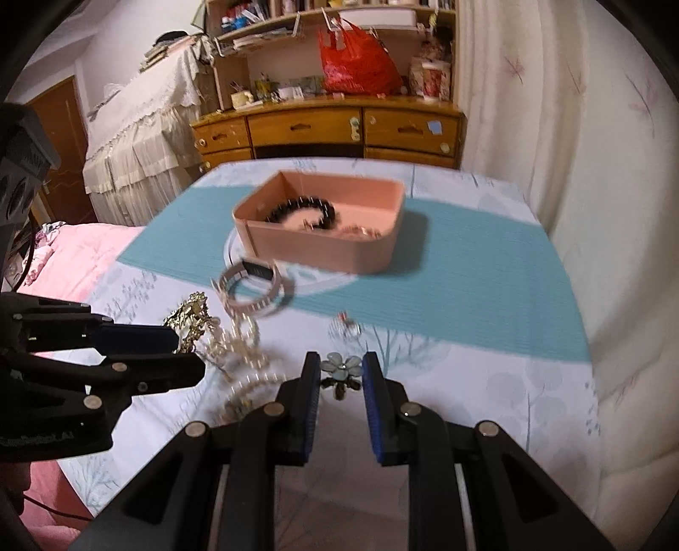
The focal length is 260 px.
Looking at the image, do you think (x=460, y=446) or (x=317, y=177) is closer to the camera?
(x=460, y=446)

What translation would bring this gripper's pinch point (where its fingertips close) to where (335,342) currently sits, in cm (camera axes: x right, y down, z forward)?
(-0.5, 0.3, 7.2)

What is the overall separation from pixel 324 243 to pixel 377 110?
0.774 metres

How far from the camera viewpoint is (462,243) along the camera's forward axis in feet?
0.897

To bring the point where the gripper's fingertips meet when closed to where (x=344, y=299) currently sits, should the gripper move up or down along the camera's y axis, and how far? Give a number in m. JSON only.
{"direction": "up", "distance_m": 0.030}

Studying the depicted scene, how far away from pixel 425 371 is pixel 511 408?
3.04 inches

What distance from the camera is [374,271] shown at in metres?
0.246

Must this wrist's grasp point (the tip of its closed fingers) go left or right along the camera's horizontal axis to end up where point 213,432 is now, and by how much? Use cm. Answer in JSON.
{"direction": "left", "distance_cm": 4.2}

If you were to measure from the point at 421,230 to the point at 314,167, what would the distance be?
26.4 centimetres

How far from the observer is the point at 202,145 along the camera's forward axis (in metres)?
0.975

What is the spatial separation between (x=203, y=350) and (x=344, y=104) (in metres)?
0.901

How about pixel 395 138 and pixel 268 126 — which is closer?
pixel 395 138

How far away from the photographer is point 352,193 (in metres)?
0.316

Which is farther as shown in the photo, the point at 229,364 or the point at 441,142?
the point at 441,142

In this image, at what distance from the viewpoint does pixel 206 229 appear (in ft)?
1.080

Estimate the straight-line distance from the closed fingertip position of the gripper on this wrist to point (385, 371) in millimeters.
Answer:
66

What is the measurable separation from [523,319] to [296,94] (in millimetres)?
1217

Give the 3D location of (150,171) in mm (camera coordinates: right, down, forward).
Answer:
(-1052, -666, 1034)

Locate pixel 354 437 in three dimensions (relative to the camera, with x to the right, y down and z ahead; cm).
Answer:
(0.9, 9.5, 15.1)

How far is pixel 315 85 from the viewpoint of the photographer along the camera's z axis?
3.573 ft

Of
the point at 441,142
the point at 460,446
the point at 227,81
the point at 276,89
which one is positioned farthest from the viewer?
the point at 276,89

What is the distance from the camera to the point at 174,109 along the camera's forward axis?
34.21 inches

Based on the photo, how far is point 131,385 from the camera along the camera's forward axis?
73mm

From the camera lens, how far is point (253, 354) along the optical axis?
19.6 centimetres

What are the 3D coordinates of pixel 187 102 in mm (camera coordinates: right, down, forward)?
(-794, -980, 897)

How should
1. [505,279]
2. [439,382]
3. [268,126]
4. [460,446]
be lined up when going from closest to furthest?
[460,446] → [439,382] → [505,279] → [268,126]

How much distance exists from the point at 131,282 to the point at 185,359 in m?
0.271
